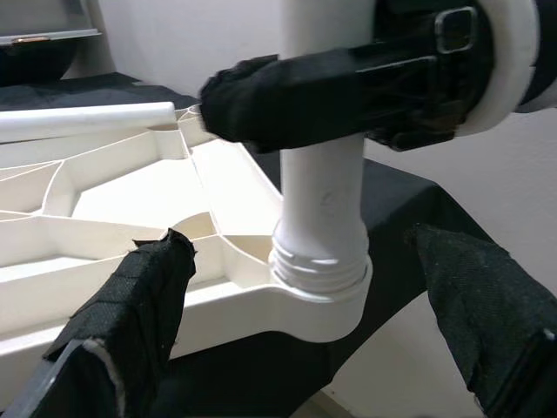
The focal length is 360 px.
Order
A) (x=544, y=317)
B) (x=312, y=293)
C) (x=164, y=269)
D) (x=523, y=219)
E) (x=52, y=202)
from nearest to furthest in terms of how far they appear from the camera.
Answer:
(x=544, y=317)
(x=164, y=269)
(x=312, y=293)
(x=52, y=202)
(x=523, y=219)

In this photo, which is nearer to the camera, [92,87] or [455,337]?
[455,337]

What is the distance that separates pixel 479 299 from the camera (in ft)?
0.24

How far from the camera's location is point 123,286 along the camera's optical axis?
0.07 metres

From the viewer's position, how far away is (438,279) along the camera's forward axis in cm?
8.8

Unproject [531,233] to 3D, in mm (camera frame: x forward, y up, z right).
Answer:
(416, -30, 298)

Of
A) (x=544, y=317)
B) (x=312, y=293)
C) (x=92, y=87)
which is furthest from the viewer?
(x=92, y=87)

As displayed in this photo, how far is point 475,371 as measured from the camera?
0.07 meters

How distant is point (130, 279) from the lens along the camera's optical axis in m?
0.07

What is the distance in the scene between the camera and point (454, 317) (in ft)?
0.26

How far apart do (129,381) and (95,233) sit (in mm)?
159

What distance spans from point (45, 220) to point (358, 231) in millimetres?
173

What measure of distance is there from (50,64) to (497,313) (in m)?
1.04

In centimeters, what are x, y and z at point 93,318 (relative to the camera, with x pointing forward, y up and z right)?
(6.4, -2.0, -3.4)

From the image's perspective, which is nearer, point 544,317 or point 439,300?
point 544,317

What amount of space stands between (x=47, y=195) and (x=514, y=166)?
0.46m

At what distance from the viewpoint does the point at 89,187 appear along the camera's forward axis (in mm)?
300

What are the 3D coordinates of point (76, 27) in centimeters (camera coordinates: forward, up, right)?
(84.3, 43.6, -49.1)

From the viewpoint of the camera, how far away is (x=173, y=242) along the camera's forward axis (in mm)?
94

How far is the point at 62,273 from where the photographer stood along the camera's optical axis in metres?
0.17

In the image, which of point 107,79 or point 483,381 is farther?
point 107,79

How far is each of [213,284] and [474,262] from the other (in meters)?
0.14

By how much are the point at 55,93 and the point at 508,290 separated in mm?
933
